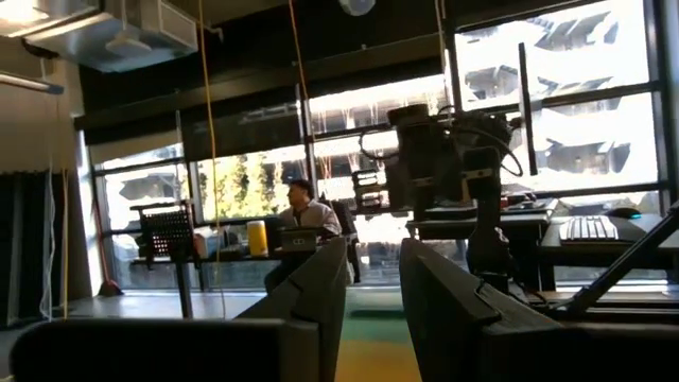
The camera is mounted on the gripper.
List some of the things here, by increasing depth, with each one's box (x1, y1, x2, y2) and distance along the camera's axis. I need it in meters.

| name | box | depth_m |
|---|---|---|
| black desk | [540, 214, 679, 276] | 0.969 |
| white keyboard | [559, 215, 626, 244] | 1.023 |
| black laptop | [280, 227, 319, 253] | 2.138 |
| yellow cylindrical container | [247, 221, 268, 256] | 2.249 |
| black desk | [132, 248, 315, 318] | 2.300 |
| black mesh chair | [132, 201, 204, 318] | 2.441 |

